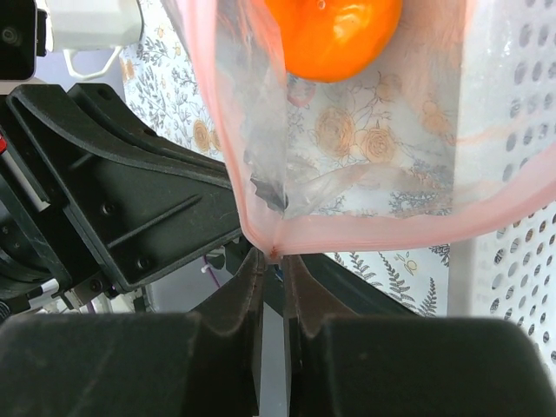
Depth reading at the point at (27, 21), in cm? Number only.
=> 16.5
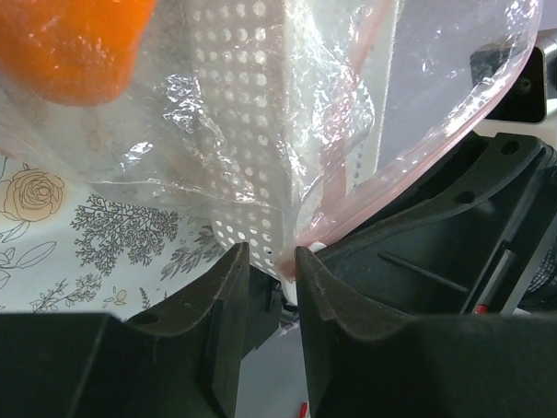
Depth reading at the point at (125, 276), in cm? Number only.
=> 23.2
